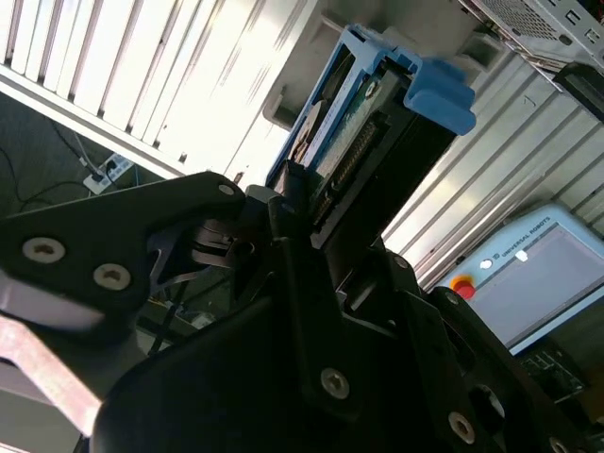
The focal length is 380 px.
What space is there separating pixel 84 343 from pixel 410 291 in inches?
3.32

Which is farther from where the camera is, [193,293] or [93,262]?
[193,293]

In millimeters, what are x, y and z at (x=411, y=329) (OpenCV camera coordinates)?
(26, 25, 87)

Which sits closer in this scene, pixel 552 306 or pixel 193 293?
pixel 552 306

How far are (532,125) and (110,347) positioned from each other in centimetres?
55.8

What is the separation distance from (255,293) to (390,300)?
3.8 cm

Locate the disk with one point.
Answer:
[355, 123]

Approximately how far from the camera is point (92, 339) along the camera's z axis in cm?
6.6

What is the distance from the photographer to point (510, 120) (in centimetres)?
48.1

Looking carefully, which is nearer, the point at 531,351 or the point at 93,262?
the point at 93,262

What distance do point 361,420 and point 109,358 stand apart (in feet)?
0.15

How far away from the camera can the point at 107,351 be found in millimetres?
67

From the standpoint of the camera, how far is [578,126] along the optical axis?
48.2 centimetres

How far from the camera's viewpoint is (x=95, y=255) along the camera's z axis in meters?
0.07

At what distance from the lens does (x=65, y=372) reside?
61 mm

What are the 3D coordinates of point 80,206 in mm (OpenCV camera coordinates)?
(-47, -4, 80)

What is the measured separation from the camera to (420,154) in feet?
0.34

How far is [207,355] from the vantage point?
6.6 centimetres
